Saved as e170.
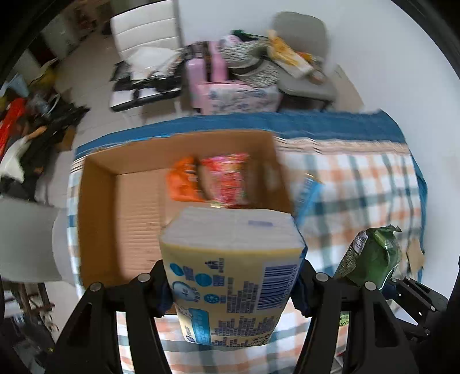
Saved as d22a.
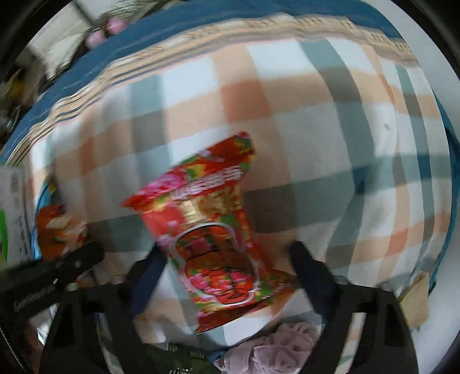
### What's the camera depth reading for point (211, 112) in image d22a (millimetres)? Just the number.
103

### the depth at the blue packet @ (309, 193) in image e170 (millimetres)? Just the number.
335

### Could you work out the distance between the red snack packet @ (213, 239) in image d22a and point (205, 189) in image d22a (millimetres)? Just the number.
25

